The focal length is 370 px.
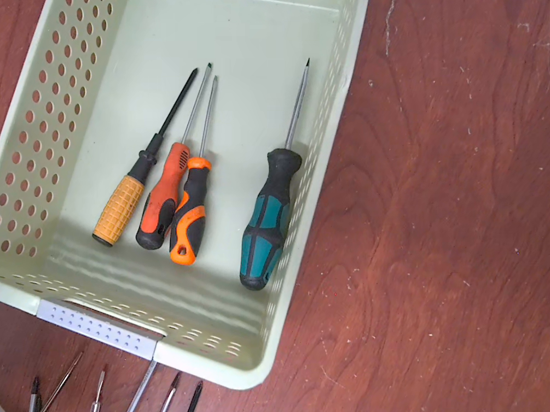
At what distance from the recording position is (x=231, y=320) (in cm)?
28.3

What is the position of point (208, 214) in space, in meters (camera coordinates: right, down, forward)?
(-0.057, 0.007, 0.302)

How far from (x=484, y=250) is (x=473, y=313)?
0.04m

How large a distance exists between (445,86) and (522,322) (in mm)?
174

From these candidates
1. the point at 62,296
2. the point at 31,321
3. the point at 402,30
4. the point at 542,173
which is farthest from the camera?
the point at 402,30

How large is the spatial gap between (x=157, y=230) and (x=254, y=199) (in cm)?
8.2

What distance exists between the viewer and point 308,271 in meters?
0.30

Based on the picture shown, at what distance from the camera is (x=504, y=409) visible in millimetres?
282

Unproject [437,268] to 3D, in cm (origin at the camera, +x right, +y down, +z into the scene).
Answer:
(11.5, 4.5, 30.2)

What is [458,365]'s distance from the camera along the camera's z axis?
287mm

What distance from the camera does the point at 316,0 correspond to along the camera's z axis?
33.3 centimetres

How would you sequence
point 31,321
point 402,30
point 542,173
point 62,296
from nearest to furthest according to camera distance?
point 62,296, point 31,321, point 542,173, point 402,30

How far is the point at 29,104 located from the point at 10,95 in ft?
0.42

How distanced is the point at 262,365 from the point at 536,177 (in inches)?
9.69

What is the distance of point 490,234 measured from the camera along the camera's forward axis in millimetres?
309

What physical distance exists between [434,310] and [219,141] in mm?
205

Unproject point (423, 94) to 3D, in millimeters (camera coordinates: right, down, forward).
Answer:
(111, -81, 333)

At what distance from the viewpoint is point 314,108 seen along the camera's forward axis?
1.053ft

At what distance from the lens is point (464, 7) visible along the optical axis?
0.35 meters

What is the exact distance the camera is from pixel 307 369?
280mm

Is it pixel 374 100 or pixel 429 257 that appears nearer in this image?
pixel 429 257

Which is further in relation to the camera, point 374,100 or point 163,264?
point 374,100
